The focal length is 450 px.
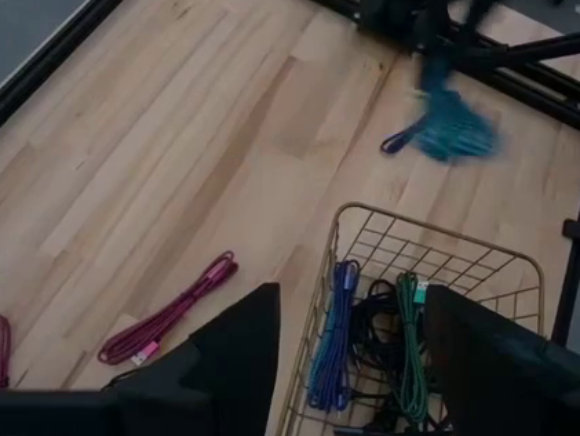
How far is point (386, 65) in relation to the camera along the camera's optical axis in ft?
2.210

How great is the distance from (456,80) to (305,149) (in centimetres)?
27.8

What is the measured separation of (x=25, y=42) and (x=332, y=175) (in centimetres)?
155.5

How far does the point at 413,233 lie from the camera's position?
56.8 cm

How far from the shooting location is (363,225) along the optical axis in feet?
1.676

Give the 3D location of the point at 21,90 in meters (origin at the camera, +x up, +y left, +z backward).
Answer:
(0.159, 0.334, -0.579)

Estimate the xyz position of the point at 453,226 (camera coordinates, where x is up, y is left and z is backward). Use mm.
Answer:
(-12, -217, -577)

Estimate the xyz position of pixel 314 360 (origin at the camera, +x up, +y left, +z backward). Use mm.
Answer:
(-158, -28, -490)

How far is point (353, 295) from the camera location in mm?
513

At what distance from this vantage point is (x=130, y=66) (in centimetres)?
62.2

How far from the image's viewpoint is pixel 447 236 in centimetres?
57.1

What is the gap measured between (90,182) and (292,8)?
15.74 inches

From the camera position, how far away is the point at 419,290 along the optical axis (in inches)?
19.72

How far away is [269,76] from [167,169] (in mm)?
200

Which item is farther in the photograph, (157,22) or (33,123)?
(157,22)

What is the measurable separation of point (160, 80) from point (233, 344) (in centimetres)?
60.6

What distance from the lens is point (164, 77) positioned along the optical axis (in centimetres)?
62.1

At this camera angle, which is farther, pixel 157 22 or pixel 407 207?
pixel 157 22

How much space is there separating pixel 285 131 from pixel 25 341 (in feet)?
1.269

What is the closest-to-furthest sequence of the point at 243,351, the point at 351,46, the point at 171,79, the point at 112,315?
the point at 243,351
the point at 112,315
the point at 171,79
the point at 351,46

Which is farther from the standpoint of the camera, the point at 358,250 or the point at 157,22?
the point at 157,22

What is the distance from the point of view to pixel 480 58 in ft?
2.173

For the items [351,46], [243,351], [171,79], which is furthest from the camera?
[351,46]
